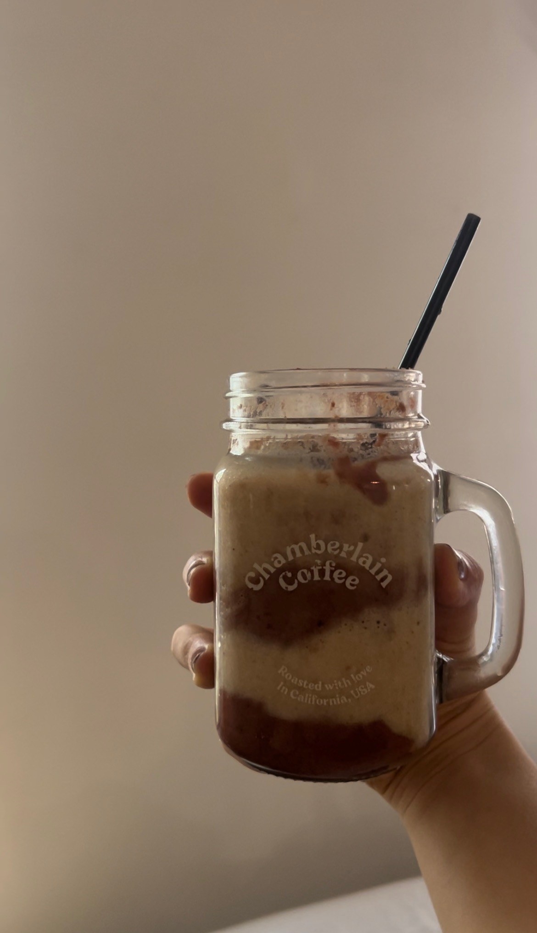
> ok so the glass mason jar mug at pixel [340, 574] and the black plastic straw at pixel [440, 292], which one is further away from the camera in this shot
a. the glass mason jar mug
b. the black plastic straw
b
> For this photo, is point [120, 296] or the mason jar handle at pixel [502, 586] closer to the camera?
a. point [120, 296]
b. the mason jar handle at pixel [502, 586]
b
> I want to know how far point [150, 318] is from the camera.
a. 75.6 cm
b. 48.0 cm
b
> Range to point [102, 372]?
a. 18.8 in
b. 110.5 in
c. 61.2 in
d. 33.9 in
a
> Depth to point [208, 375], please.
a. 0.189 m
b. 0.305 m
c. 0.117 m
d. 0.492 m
d
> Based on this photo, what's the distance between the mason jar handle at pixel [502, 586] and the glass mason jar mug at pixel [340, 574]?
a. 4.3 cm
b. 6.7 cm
b
